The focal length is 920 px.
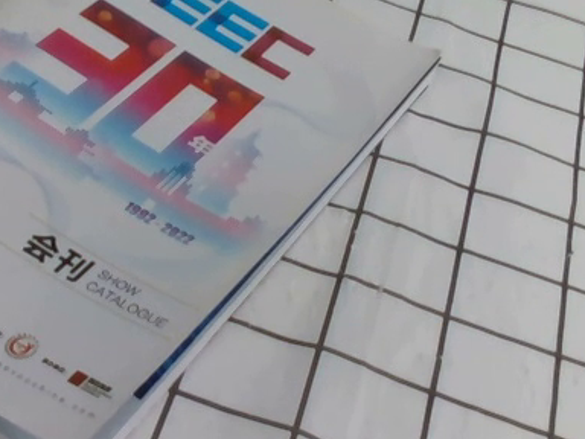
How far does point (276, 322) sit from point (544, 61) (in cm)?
24.4

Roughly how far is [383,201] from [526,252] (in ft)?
0.224

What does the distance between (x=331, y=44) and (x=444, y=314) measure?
16.1 cm

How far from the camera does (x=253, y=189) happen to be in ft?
1.327

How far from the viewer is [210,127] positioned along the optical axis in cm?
42.4

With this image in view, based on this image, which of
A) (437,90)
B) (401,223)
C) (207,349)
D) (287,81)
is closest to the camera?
(207,349)

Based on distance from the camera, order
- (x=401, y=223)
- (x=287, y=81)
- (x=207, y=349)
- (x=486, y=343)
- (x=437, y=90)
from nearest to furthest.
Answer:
1. (x=207, y=349)
2. (x=486, y=343)
3. (x=401, y=223)
4. (x=287, y=81)
5. (x=437, y=90)

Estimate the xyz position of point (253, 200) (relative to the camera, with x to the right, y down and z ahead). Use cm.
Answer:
(-1.7, -0.8, 40.0)

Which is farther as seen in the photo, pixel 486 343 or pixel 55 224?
pixel 486 343

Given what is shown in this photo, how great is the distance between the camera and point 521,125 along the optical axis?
1.600ft

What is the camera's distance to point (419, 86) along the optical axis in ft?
1.576

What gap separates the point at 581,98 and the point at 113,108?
0.253m

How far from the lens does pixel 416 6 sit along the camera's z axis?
53.1cm

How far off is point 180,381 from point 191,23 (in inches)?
7.87

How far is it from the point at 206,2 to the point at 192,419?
234 millimetres

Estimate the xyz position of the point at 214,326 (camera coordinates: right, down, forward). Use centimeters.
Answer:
(-3.0, 4.2, 35.7)

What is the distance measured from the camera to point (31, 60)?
423 millimetres

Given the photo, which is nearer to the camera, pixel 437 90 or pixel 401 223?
pixel 401 223

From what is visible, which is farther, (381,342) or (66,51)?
(66,51)

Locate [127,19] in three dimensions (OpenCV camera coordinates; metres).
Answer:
(-0.082, -0.099, 0.458)

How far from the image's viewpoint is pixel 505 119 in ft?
1.602

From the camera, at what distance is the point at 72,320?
0.338 meters

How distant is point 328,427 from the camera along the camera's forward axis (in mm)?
349
